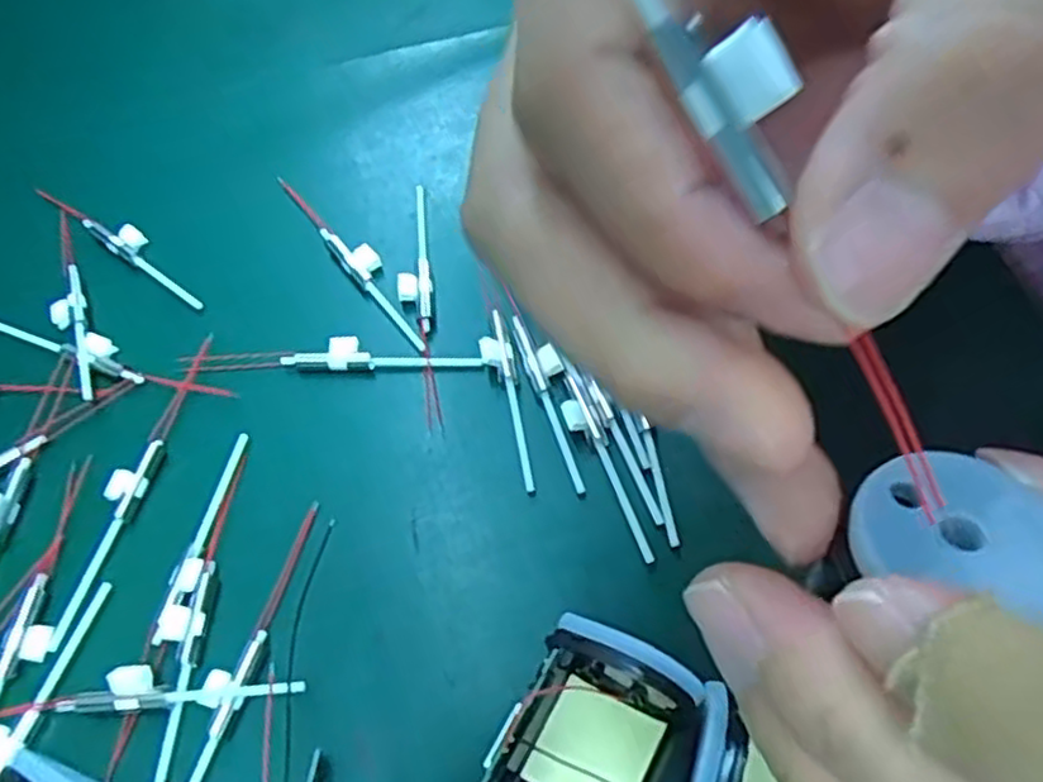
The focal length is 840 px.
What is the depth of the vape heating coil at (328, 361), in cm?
25.2
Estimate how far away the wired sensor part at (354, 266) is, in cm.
27.0
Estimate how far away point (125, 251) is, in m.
0.279
